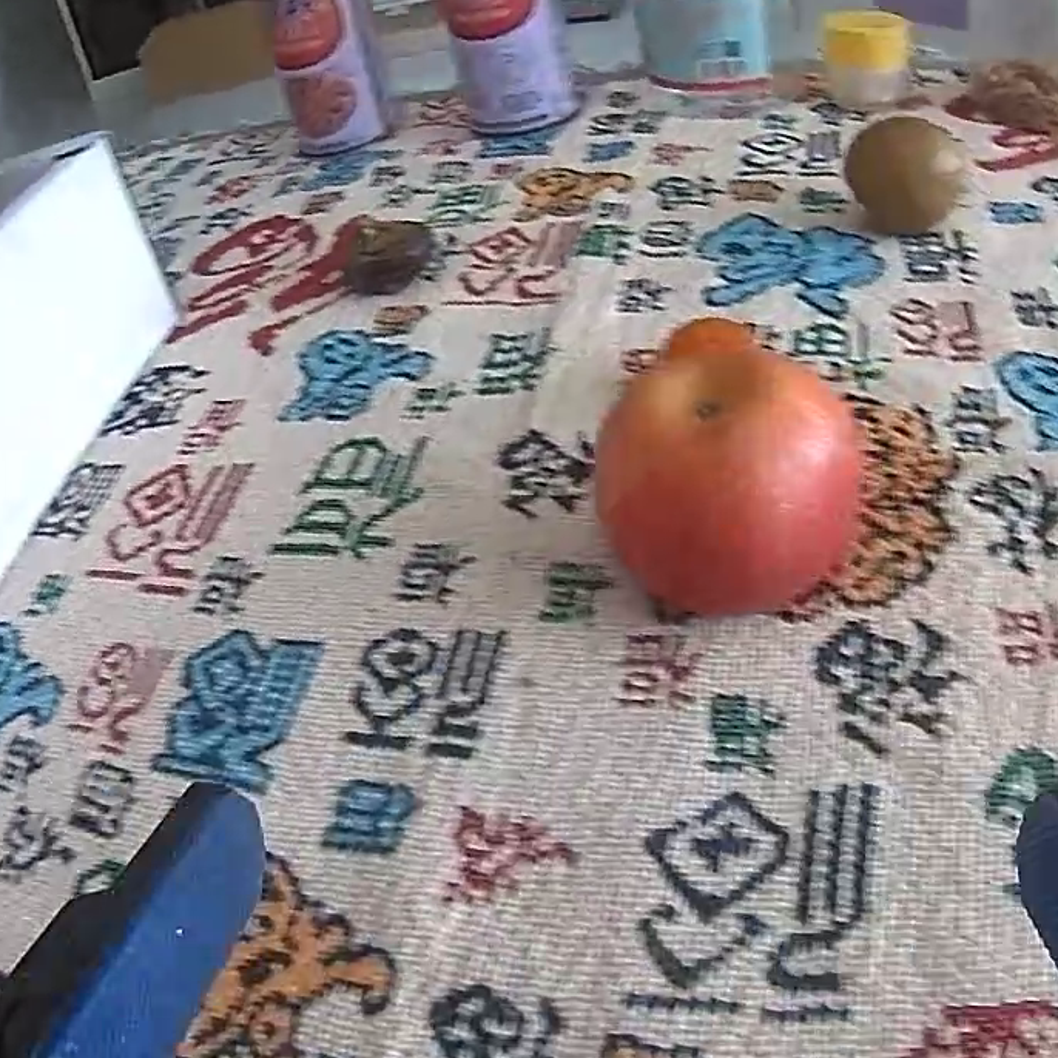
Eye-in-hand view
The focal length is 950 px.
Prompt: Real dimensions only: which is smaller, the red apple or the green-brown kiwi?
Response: the green-brown kiwi

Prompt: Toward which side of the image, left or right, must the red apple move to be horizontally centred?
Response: left

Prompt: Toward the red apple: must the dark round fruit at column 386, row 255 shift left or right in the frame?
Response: right

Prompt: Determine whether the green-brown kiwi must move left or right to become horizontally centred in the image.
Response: left

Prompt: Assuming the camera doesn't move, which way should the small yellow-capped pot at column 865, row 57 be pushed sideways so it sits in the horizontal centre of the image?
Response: left

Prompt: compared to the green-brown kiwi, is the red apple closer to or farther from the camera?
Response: closer

